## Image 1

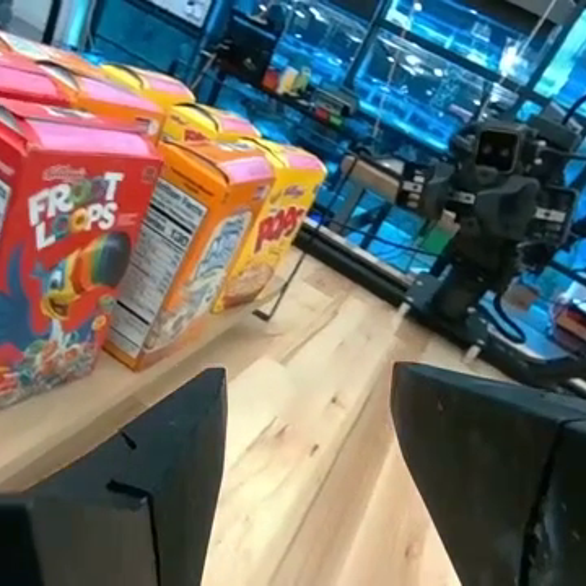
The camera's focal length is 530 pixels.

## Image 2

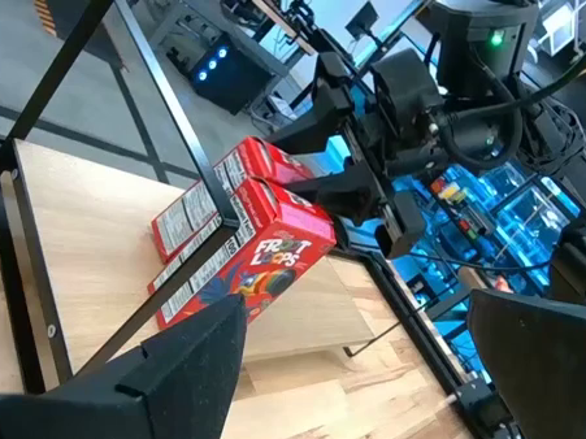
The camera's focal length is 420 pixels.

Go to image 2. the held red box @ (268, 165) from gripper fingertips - 19.8 centimetres
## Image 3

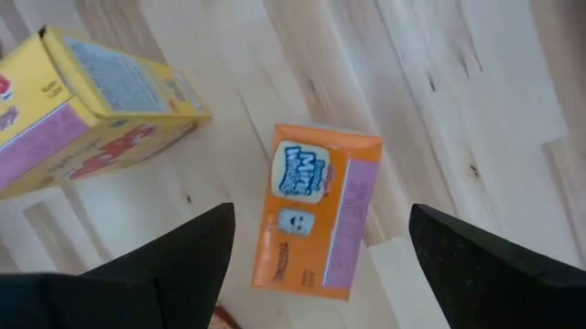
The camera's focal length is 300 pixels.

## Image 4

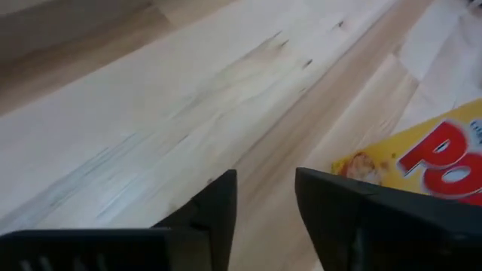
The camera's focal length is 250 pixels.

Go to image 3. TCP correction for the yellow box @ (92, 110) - Left 9.1 centimetres, then up 3.5 centimetres
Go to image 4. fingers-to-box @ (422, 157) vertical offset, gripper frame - Up 0.3 centimetres
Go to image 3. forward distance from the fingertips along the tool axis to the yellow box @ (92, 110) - 2.1 centimetres
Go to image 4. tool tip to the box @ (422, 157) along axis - 1.7 centimetres
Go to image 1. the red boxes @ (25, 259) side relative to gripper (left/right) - Left
